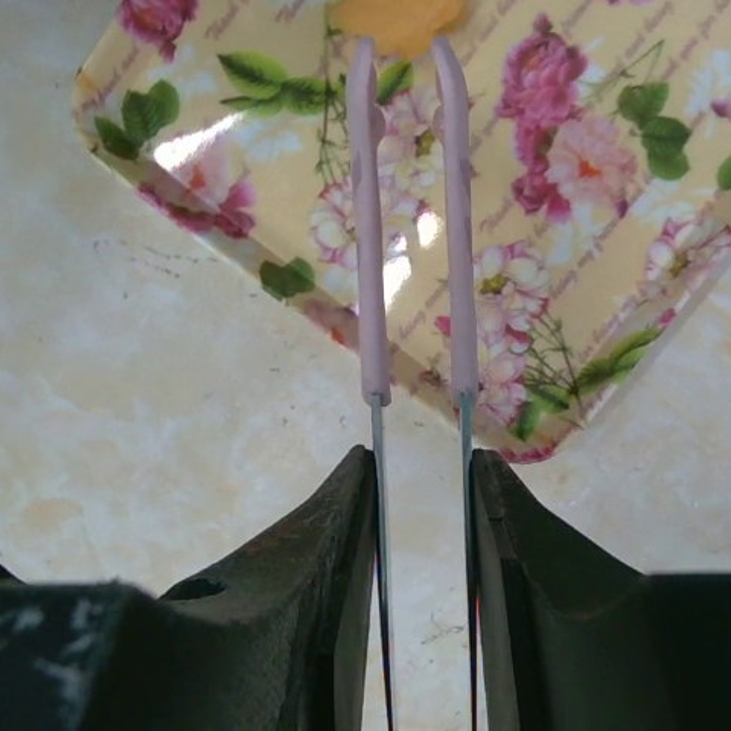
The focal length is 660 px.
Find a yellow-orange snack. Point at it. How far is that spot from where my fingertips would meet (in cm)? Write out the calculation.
Where the fingertips would meet: pixel (430, 460), depth ≈ 14.9 cm
Yellow-orange snack: pixel (396, 31), depth ≈ 21.5 cm
Ahead = object depth − fingertip depth = 21.5 − 14.9 = 6.6 cm
Right of the fingertips ≈ -1.3 cm
Down from the fingertips ≈ -13.2 cm
Distance = √(ahead² + right² + down²) = √(6.6² + (-1.3)² + (-13.2)²) = 14.8 cm
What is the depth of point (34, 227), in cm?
24.3
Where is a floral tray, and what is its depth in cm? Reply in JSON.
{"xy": [655, 102], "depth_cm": 23.2}
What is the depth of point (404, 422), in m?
0.251
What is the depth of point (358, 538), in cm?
10.4
